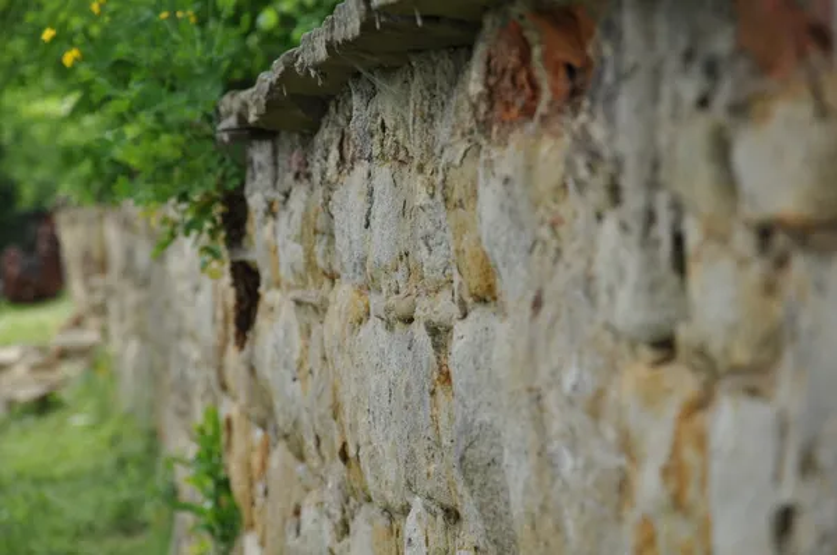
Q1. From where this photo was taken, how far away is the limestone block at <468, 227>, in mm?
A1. About 2278 mm.

